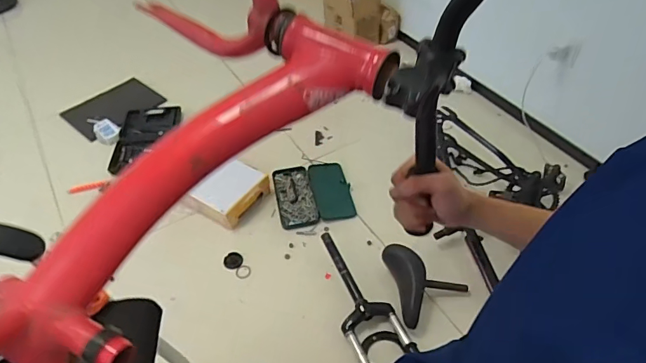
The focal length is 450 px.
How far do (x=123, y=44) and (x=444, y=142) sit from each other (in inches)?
54.51

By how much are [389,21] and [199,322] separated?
1.500 metres

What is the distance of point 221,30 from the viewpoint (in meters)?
2.348

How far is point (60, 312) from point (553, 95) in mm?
1445

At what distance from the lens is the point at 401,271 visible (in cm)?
119.8

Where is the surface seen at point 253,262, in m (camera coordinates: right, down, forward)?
(-0.205, 0.241, 1.331)

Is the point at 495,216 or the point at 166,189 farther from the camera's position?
the point at 495,216

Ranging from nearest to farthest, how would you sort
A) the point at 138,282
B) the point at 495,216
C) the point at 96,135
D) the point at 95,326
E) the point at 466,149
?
the point at 95,326, the point at 495,216, the point at 138,282, the point at 466,149, the point at 96,135

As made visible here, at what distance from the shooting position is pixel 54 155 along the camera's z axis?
1692mm

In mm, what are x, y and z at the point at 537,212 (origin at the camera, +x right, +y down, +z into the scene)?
(237, 35, 481)

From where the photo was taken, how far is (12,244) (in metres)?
0.622

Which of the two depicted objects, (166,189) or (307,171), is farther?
(307,171)

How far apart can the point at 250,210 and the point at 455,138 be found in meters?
0.728

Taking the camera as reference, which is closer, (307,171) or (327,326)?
(327,326)

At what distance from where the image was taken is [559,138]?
1496 millimetres

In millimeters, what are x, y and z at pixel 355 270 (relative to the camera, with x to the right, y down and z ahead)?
(96, 260, 1301)

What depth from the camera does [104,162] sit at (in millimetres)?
1625

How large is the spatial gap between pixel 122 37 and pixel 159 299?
1211 millimetres

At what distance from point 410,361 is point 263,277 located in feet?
2.697

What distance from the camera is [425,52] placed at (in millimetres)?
404

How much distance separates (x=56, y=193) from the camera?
1572 mm

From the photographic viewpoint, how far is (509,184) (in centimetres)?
137.2

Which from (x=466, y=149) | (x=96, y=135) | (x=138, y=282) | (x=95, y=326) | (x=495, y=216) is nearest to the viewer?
(x=95, y=326)
